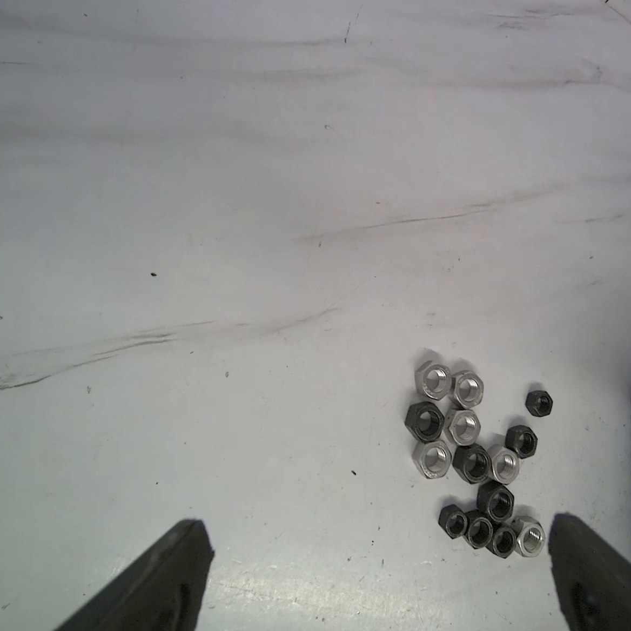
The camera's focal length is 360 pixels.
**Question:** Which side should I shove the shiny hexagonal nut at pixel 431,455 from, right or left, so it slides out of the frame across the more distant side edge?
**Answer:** Right.

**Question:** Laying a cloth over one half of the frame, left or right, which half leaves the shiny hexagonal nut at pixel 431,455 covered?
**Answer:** Right.

